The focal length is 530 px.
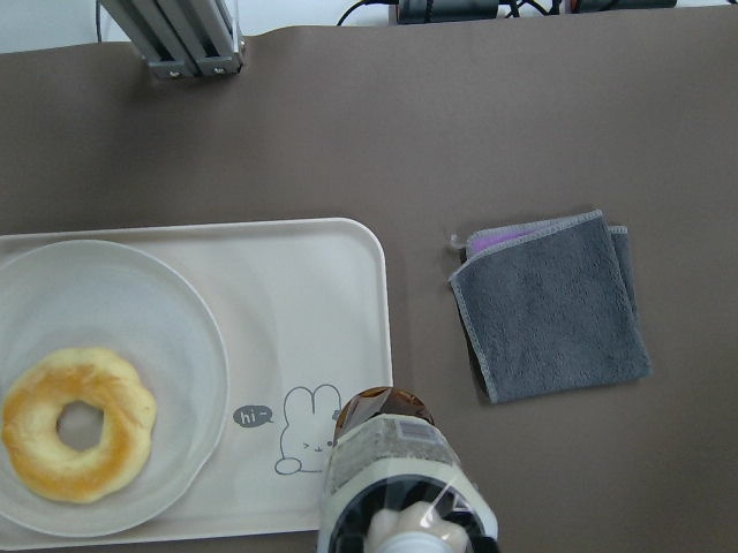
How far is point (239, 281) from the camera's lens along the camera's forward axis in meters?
0.399

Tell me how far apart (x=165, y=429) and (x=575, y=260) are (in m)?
0.327

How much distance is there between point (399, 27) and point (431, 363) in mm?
263

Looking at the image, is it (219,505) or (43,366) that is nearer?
(43,366)

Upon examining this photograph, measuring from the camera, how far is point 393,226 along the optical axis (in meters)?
0.407

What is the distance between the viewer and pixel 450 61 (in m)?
0.417

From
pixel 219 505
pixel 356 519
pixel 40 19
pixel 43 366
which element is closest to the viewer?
pixel 356 519

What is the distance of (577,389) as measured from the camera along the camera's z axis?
0.402m

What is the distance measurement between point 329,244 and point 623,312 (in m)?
0.225

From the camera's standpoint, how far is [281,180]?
0.407 m

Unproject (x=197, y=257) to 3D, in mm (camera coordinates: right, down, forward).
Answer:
(-129, -13, 400)

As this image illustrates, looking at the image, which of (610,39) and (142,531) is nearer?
(142,531)

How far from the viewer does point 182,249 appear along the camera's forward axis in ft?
1.312

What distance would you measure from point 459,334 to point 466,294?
3.1 centimetres

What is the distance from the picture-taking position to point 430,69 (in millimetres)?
416

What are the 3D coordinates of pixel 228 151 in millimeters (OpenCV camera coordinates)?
(-108, -94, 407)

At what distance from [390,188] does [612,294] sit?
0.184 meters

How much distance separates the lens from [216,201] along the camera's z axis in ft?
1.326

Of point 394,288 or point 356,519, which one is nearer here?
point 356,519

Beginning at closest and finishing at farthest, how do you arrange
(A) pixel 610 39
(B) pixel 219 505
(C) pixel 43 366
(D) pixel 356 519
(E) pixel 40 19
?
(D) pixel 356 519 < (C) pixel 43 366 < (B) pixel 219 505 < (A) pixel 610 39 < (E) pixel 40 19

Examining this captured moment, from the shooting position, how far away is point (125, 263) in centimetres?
38.7

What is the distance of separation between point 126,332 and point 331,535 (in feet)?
0.894

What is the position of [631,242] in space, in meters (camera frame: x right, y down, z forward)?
(0.201, -0.025, 0.411)
